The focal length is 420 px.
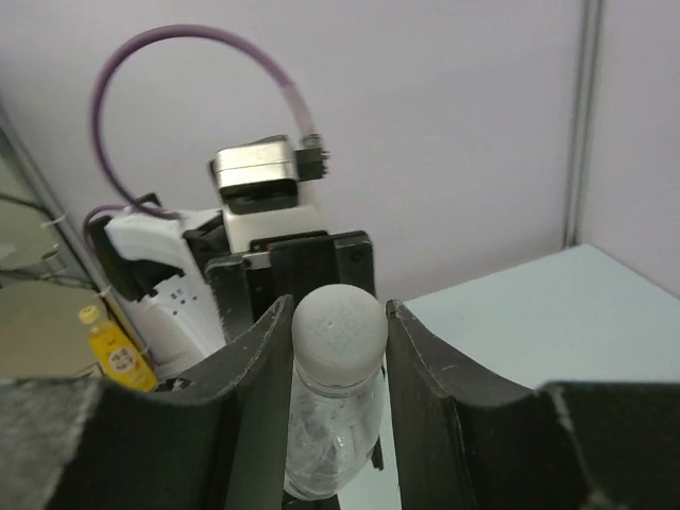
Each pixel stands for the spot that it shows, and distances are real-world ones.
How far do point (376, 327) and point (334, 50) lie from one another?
0.670m

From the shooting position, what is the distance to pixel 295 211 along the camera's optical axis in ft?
0.839

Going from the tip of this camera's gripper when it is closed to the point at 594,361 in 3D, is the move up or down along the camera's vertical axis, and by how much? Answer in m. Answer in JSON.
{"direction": "down", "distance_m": 0.158}

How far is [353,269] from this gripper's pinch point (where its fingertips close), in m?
0.099

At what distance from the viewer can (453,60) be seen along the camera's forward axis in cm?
75.7

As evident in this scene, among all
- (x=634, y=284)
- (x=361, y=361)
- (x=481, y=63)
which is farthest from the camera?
(x=634, y=284)

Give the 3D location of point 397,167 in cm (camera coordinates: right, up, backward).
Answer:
(10.7, 18.1, -83.5)

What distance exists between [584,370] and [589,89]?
0.549 metres

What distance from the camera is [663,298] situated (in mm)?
780

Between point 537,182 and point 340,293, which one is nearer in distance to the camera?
point 340,293

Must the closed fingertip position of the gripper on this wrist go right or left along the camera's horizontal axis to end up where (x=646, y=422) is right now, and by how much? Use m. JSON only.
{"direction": "right", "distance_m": 0.025}

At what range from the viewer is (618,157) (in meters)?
0.818

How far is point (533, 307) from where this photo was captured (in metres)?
0.828

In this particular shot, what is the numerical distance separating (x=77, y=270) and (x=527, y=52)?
36.63 inches

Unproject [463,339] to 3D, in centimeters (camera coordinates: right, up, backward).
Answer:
(22.8, -15.7, -79.5)

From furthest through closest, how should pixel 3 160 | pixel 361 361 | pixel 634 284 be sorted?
pixel 634 284 > pixel 3 160 > pixel 361 361

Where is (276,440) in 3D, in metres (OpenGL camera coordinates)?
(-0.017, -0.045, -0.101)

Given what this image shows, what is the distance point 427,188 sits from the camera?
0.874 metres

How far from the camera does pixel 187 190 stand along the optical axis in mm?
752

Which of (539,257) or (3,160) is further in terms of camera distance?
(539,257)

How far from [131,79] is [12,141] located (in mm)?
203

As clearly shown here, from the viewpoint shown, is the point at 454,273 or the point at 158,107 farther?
the point at 454,273

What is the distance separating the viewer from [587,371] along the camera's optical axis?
2.225 ft

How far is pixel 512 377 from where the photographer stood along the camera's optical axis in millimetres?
697

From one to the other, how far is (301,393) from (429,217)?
78.1 centimetres

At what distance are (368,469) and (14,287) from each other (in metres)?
0.722

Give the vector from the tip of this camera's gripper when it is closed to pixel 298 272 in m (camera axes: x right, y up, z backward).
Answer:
(-0.028, 0.008, -0.107)
